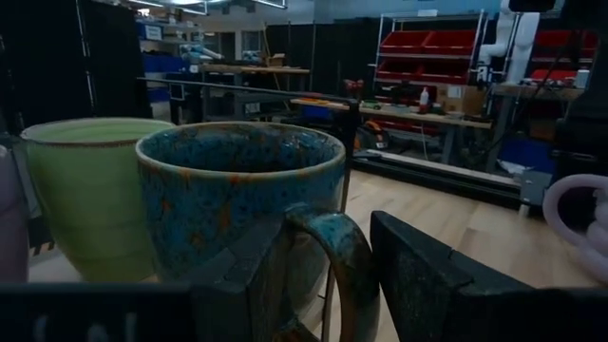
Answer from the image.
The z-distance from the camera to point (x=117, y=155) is 6.5 in.
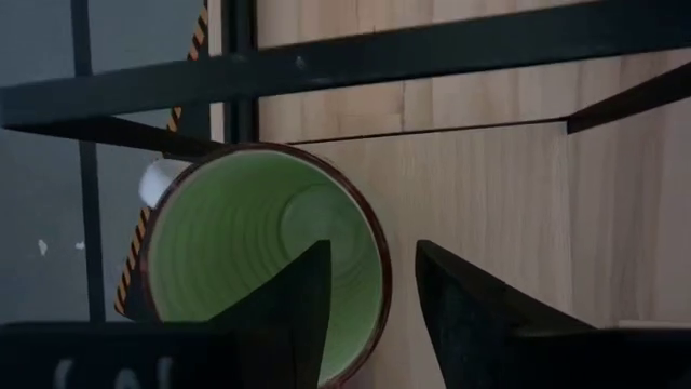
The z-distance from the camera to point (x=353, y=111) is 9.9 in.
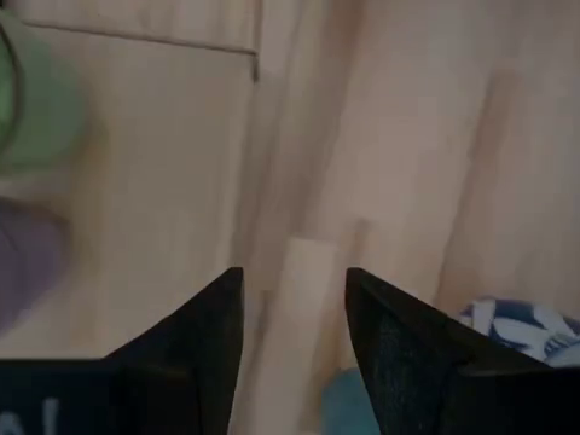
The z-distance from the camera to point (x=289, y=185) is 12.6 in.
